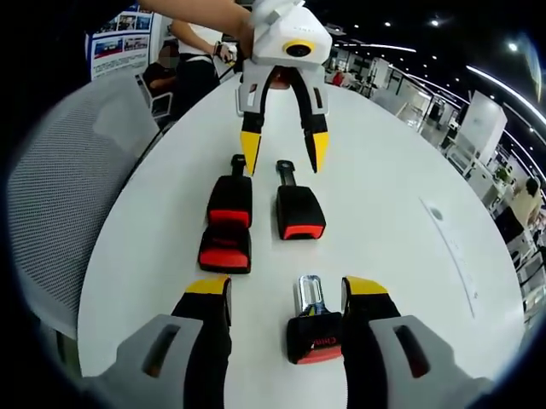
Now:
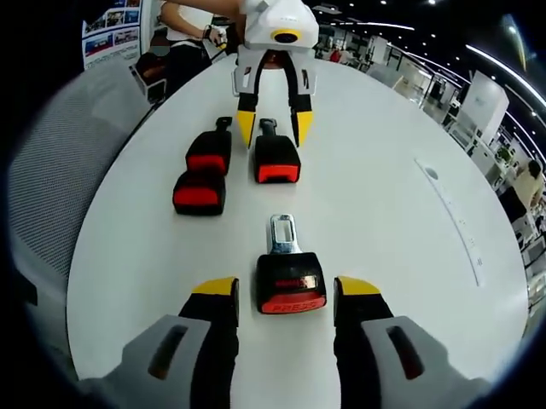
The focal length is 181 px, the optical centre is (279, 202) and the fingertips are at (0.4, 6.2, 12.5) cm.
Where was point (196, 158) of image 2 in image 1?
[219, 212]
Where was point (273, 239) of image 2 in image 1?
[301, 300]
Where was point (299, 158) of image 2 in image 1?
[322, 214]
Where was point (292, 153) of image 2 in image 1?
[315, 208]
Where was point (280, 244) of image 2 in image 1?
[308, 306]
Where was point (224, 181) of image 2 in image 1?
[250, 237]
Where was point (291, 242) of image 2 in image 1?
[318, 302]
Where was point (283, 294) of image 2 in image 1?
[312, 350]
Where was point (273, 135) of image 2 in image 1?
[293, 184]
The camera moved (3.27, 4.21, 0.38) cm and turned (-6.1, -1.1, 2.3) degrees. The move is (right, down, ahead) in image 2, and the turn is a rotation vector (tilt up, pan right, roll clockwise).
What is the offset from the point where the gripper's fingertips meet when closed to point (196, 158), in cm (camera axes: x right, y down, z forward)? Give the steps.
Match in image 1: (219, 212)
Lens distortion: too large to triangulate
Depth by eye ~ 18.4 cm
Right of the camera ~ -9.3 cm
Down from the camera ~ -5.0 cm
From the fingertips = (right, down, depth) - fingertips = (-9.3, -5.0, 18.4) - (0.4, 6.2, 12.5) = (-9.7, -11.2, 5.9) cm
Would closing now pinch that exact spot? no
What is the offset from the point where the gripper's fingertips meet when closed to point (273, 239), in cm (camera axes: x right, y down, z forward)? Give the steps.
Match in image 1: (301, 300)
Lens distortion: too large to triangulate
Depth by eye ~ 15.6 cm
Right of the camera = (x - centre x) * depth / focal length = (273 - 279) * 15.6 / 181 = -0.5 cm
Down from the camera = (y - centre y) * depth / focal length = (239 - 202) * 15.6 / 181 = 3.2 cm
From the fingertips = (right, down, depth) - fingertips = (-0.5, 3.2, 15.6) - (0.4, 6.2, 12.5) = (-0.9, -3.0, 3.1) cm
Would closing now pinch that exact spot? no
